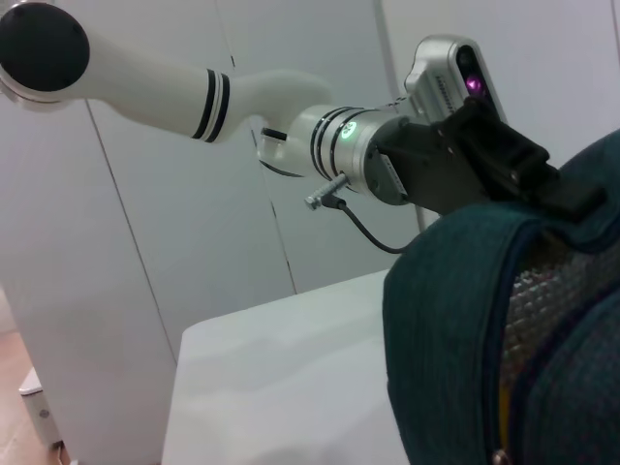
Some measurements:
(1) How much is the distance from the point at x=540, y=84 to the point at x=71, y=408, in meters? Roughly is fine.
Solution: 1.47
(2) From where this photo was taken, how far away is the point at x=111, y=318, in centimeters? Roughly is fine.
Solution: 157
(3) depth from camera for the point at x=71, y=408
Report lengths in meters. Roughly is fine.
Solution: 1.65
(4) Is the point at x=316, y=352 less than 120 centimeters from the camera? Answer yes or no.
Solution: yes
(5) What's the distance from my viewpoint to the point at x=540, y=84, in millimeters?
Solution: 810
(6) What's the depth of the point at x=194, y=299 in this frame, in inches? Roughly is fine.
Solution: 62
